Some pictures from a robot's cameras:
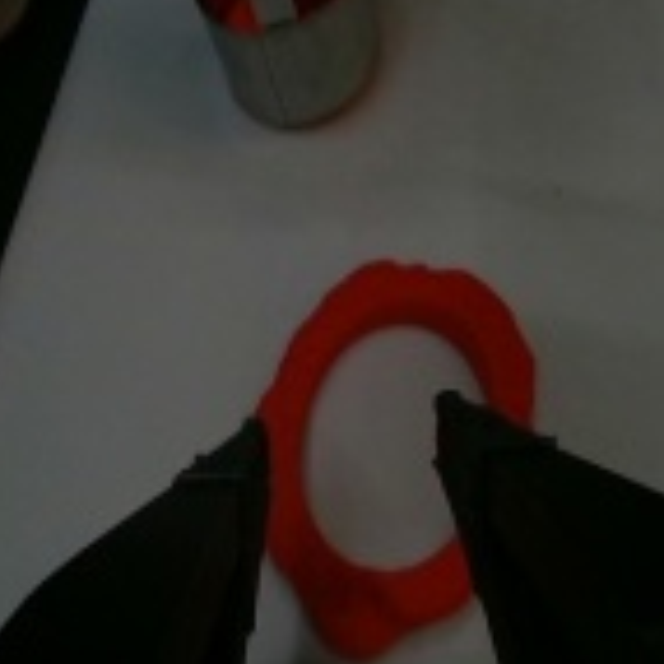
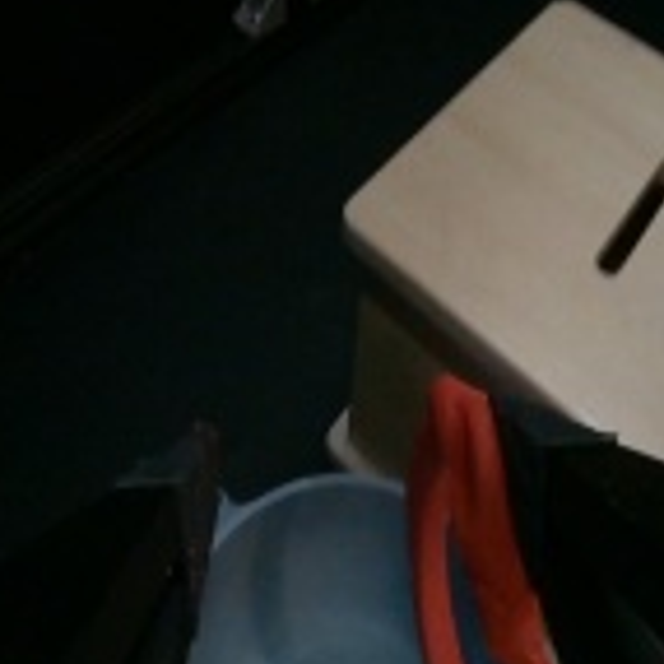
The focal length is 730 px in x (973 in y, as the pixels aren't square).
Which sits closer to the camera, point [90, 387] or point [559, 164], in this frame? Point [559, 164].
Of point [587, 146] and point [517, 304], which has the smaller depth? Point [517, 304].
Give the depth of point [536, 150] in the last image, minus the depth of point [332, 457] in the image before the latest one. 4.0in.
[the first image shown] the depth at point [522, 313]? ~7.9in.
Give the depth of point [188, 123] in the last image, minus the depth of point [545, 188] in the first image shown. 9.8in.
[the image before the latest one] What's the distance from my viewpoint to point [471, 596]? ~6.7in.
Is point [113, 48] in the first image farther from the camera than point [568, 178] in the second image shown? Nope.
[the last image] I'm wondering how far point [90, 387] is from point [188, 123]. ~6.2in.
